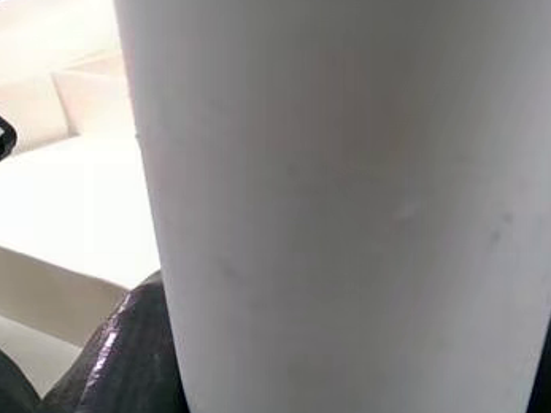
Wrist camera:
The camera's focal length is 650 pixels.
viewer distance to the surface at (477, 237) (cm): 5
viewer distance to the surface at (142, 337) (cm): 6
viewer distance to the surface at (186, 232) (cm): 5
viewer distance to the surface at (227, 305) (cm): 5
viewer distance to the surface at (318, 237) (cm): 5
